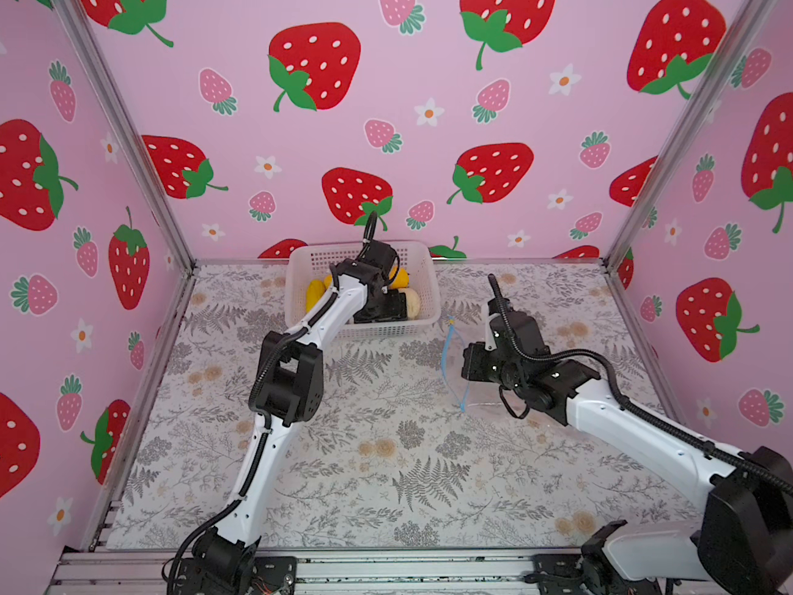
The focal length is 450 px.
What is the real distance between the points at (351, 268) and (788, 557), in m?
0.66
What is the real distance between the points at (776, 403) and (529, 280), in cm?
57.3
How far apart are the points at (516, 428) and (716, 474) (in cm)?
50.4
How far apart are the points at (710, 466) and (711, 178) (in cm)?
71.4
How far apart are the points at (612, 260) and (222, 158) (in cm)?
106.4
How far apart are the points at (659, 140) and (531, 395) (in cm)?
76.0
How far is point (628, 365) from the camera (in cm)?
103.5
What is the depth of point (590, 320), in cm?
112.1
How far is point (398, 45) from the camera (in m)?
0.85
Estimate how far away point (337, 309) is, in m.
0.73
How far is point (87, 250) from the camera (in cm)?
85.5
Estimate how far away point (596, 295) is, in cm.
117.3
